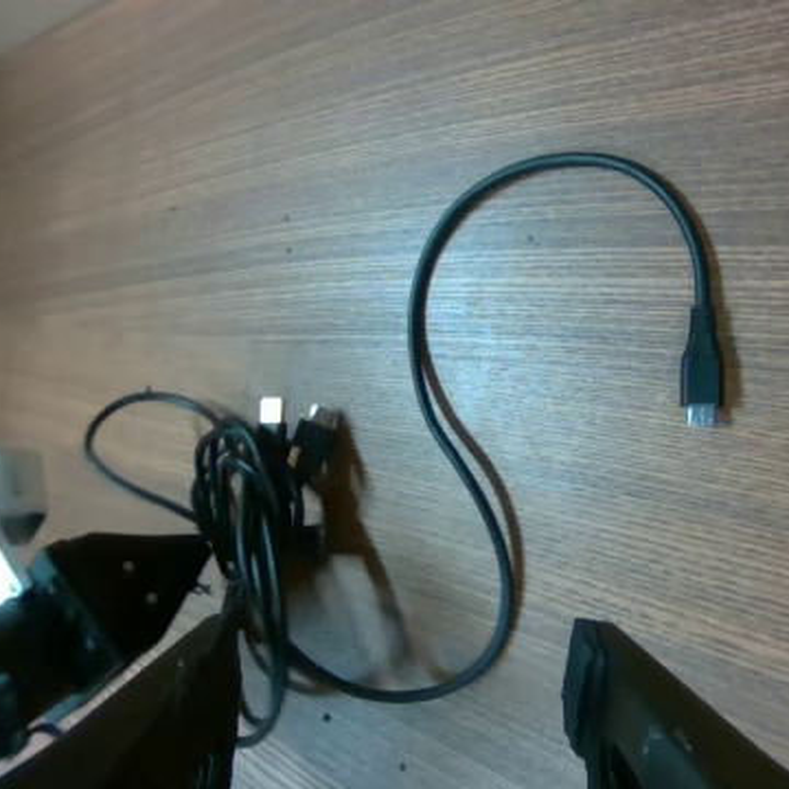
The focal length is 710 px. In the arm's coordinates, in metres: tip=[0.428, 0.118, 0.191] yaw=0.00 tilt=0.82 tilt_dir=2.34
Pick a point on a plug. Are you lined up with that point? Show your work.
Plug: pixel (700, 371)
Where the gripper would land if lowered vertically: (750, 547)
Gap right in the image ≈ -0.013 m
Gap up in the image ≈ 0.064 m
Image right, in the arm's axes = (cos(yaw), sin(yaw)) = (cos(0.00), sin(0.00)) = (1.000, 0.000)
Image up, in the arm's axes = (-sin(yaw), cos(yaw)) = (0.000, 1.000)
Move = gap right * image right + gap up * image up = -0.013 * (1.000, 0.000) + 0.064 * (0.000, 1.000) = (-0.013, 0.064) m
Target = tip + move = (0.428, 0.118) + (-0.013, 0.064) = (0.415, 0.182) m
Distance to move = sqrt((-0.013)^2 + 0.064^2) = 0.065 m
Lined up (within 0.02 m)? 0.065 >= 0.02, so no
